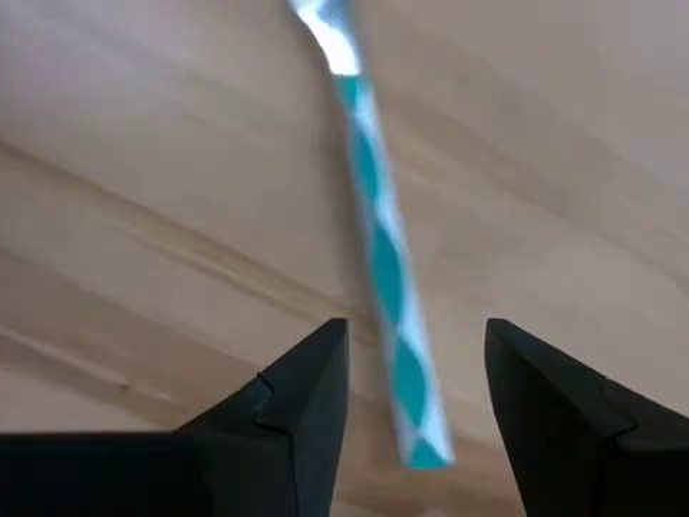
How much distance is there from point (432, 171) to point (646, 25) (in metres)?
0.07

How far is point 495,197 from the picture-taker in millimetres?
131

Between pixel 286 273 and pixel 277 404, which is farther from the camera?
pixel 286 273

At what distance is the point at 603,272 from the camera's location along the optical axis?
13.7 centimetres

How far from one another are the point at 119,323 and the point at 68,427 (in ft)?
0.15

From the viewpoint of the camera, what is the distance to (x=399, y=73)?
0.12m

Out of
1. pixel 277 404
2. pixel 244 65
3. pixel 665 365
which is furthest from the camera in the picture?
pixel 665 365

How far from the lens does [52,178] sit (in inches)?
5.22

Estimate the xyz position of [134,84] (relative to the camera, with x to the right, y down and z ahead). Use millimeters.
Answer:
(-54, -45, 124)

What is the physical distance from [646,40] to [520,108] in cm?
3.7

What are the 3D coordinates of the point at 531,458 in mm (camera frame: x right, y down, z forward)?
(33, 35, 79)

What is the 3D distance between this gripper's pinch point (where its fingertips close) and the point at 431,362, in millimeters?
44

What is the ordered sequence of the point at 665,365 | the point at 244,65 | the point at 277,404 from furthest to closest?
the point at 665,365 > the point at 244,65 > the point at 277,404

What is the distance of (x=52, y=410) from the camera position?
15.7 centimetres

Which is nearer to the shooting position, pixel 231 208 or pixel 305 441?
pixel 305 441

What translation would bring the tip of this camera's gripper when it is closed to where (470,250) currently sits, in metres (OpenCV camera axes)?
(0.019, -0.022, 0.028)

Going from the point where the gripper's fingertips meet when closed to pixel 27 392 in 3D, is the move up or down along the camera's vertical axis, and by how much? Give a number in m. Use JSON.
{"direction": "down", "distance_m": 0.023}

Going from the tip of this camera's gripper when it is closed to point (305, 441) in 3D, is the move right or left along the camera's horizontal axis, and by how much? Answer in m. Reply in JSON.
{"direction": "left", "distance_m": 0.024}

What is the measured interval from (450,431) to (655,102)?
0.391 feet

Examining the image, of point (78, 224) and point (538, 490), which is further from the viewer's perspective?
point (78, 224)

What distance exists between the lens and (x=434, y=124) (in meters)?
0.12

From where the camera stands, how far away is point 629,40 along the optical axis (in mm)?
116

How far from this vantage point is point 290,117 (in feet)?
0.41

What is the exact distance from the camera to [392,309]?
0.13 m

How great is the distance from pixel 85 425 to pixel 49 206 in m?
0.07

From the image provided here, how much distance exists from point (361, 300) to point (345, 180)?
0.04 metres

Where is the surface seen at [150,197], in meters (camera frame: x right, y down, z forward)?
(-0.054, -0.017, 0.133)
